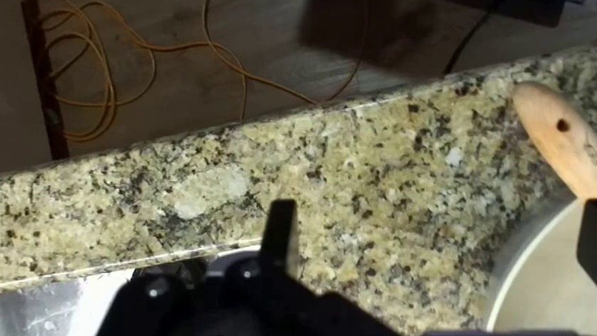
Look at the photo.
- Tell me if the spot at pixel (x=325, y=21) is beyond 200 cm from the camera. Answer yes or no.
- no
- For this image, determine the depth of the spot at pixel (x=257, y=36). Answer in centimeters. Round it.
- 127 cm.
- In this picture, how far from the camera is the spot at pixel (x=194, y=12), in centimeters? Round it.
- 130 cm from the camera.
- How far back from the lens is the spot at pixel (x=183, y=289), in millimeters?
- Looks like 112 mm.
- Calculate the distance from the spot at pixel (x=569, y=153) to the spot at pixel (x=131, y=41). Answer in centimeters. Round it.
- I get 128 cm.
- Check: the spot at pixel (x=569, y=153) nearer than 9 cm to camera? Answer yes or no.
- no
